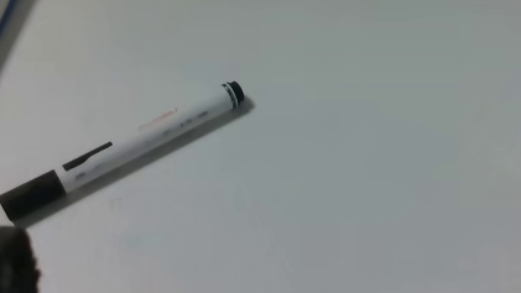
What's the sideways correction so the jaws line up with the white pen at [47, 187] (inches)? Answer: Left 5.4 inches.
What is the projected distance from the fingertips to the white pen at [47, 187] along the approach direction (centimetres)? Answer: 24.9 centimetres.
